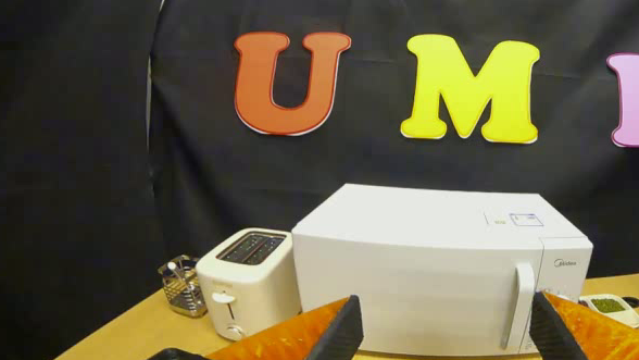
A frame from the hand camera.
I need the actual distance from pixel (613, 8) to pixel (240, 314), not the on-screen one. 112.7 centimeters
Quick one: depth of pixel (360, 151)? 83.9 centimeters
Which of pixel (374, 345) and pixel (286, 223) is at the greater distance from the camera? pixel (286, 223)
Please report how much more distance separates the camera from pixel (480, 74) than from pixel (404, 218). 22.0 centimeters
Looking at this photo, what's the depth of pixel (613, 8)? 54.7 centimeters
